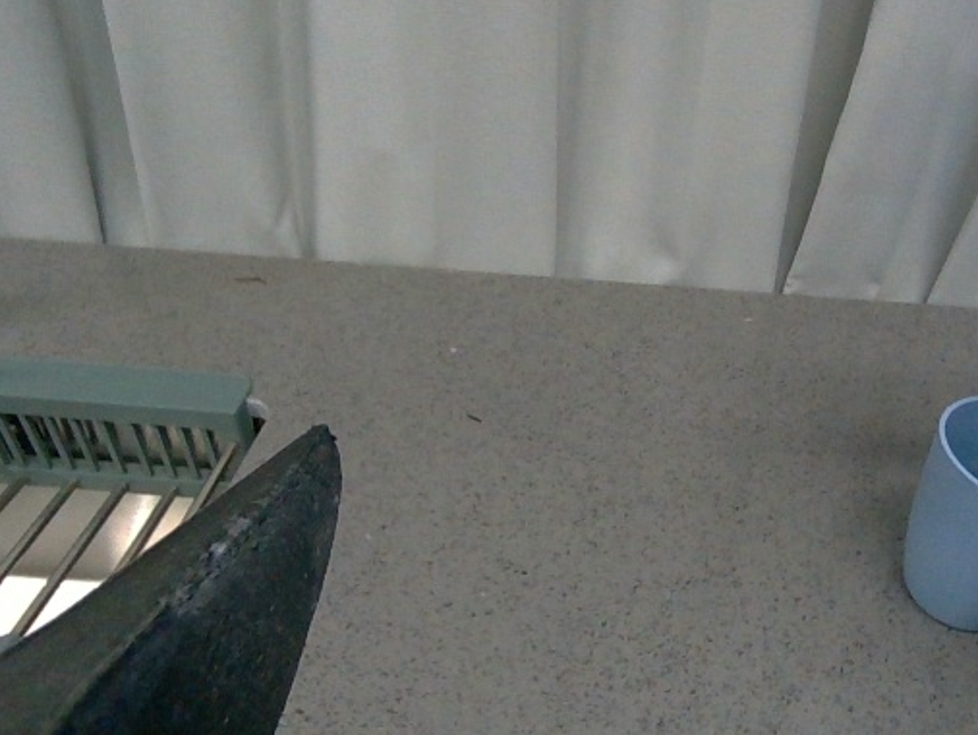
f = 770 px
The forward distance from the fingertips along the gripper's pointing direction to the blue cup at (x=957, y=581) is 7.2 in.
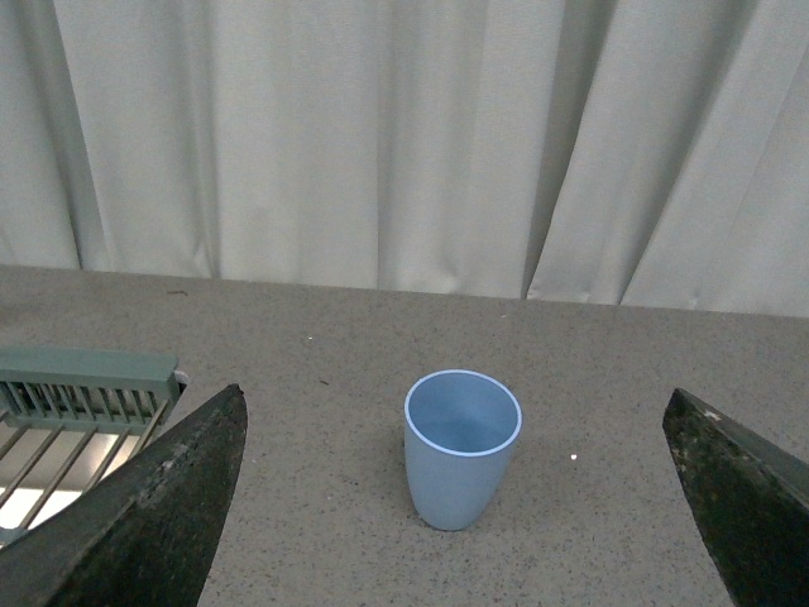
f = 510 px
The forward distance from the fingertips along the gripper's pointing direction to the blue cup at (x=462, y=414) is 8.7 in.
